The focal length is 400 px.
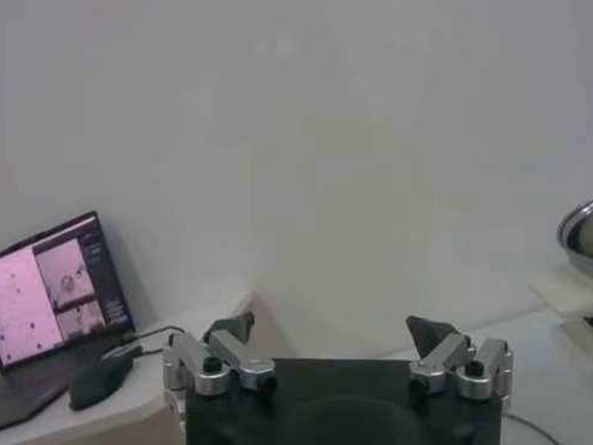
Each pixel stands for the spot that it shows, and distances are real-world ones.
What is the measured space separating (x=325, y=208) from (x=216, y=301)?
279 mm

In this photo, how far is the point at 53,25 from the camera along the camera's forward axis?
772 mm

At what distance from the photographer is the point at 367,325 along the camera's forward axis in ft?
2.41

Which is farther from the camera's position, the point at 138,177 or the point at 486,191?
the point at 138,177

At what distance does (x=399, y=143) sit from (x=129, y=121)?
50.5 cm

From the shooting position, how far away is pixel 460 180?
0.65m

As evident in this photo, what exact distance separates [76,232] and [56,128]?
210 millimetres

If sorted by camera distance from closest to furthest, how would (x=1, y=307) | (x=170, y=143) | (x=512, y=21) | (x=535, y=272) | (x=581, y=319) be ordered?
1. (x=581, y=319)
2. (x=512, y=21)
3. (x=535, y=272)
4. (x=170, y=143)
5. (x=1, y=307)

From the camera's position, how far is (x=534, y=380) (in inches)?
20.19

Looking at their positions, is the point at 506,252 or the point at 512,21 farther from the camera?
the point at 506,252

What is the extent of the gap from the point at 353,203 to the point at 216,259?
0.940ft

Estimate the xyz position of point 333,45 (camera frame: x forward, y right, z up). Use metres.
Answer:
(0.661, 0.063, 0.295)

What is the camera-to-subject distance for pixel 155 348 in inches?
25.25

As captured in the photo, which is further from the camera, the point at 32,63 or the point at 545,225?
the point at 32,63

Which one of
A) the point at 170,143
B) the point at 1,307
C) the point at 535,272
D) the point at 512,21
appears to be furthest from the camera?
the point at 1,307

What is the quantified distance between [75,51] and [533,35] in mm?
805

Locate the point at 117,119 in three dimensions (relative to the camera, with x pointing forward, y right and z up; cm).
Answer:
(77.5, -34.1, 19.7)

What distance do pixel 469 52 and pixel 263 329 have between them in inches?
24.05

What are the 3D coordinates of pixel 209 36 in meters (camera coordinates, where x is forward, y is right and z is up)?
(0.706, -0.153, 0.326)

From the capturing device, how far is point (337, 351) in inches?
29.81

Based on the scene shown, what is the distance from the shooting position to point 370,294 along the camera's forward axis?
0.72 meters

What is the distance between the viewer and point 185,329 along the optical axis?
2.258ft

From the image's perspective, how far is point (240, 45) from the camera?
69.6 cm
